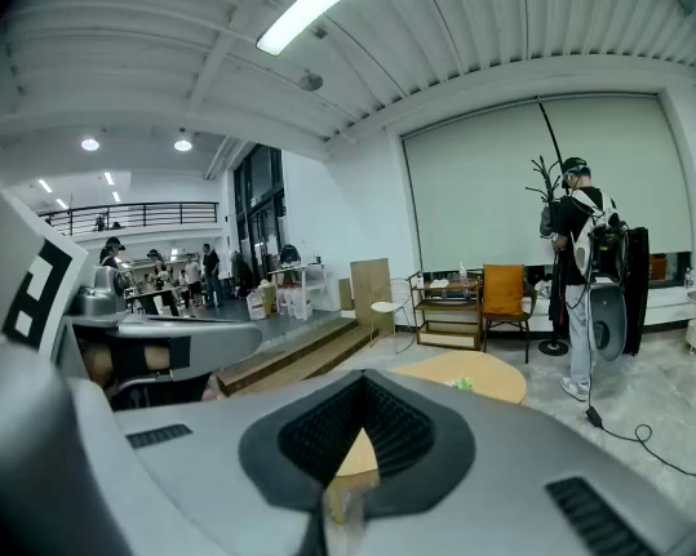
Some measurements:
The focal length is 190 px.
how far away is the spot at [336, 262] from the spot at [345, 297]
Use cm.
57 centimetres
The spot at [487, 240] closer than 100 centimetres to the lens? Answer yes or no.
no
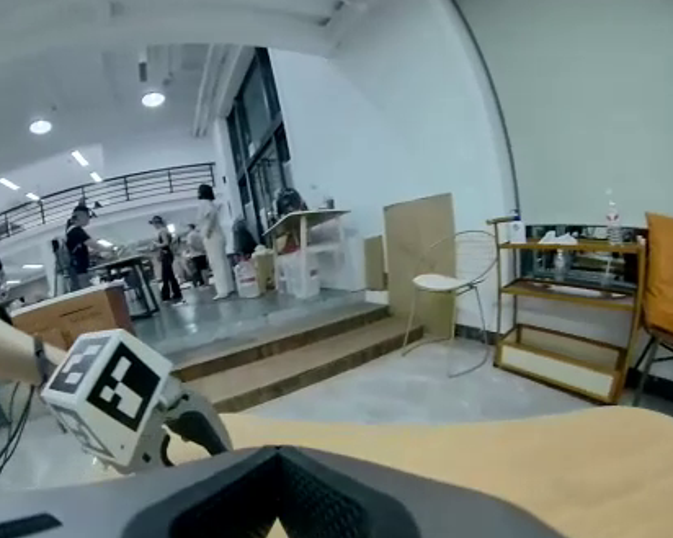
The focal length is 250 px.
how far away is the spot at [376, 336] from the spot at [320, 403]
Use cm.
72 centimetres
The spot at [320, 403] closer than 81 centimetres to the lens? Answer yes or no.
no
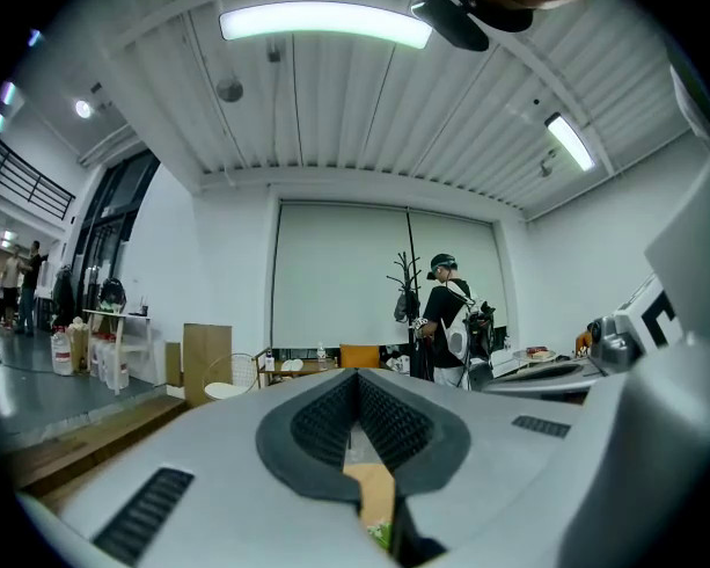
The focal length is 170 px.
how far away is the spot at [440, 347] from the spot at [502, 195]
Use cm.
312 centimetres
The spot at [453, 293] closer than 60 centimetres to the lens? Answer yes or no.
no
